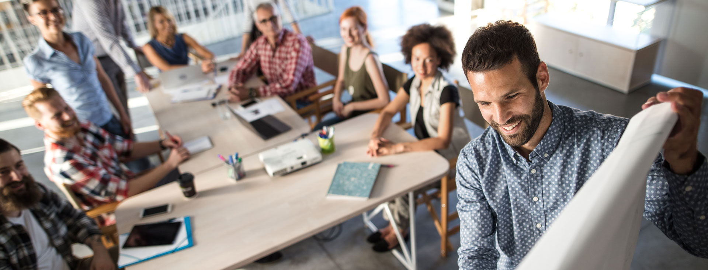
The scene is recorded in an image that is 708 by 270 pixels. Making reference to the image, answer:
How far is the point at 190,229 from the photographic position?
6.72 ft

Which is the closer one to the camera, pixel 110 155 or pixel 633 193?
pixel 633 193

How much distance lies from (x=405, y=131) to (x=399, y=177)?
517 millimetres

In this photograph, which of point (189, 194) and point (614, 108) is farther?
point (614, 108)

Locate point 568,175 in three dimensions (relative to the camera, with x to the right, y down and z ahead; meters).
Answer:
(0.59, 0.11, 1.23)

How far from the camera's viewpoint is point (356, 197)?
2127mm

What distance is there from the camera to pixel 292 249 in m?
2.96

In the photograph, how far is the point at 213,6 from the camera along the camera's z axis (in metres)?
7.20

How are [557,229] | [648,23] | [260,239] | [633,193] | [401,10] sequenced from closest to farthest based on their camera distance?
[557,229], [633,193], [260,239], [648,23], [401,10]

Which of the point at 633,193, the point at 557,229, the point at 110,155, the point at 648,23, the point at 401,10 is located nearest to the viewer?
the point at 557,229

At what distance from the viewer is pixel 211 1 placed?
719cm

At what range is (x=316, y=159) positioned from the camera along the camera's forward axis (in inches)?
95.4

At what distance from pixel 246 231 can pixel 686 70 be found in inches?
167

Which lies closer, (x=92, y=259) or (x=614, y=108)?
(x=92, y=259)

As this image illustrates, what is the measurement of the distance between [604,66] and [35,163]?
5.57 m

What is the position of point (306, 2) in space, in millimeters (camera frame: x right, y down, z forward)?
(-839, -2353, 7914)

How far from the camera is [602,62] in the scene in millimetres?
4402

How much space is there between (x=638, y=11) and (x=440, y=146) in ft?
9.83

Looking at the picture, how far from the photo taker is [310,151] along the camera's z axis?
2.47 metres

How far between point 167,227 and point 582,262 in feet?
6.49

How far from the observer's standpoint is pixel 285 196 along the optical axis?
7.25 feet

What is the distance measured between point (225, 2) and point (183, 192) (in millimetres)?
5675

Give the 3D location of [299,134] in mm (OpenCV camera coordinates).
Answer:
(-337, -3, 2756)
